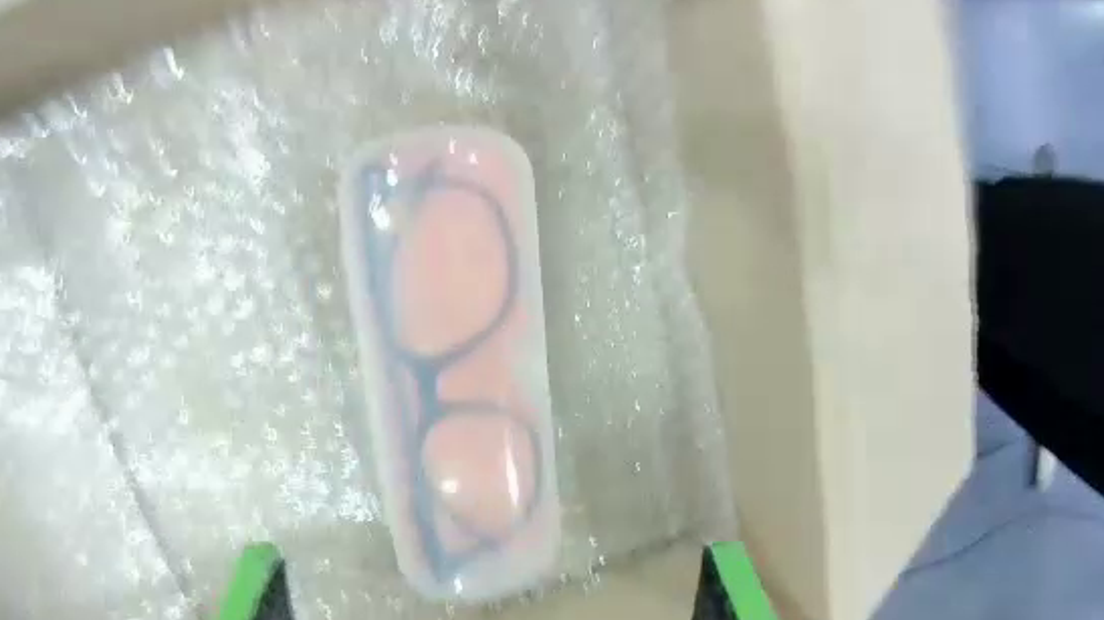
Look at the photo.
Carrying the pink case near (453, 386) to the open cardboard box near (824, 283) means a horizontal move to the right in the frame.
Vertical direction in the photo, the pink case near (453, 386) to the open cardboard box near (824, 283): up.
Left/right direction to push the pink case near (453, 386) to the bubble wrap near (101, 344): left.
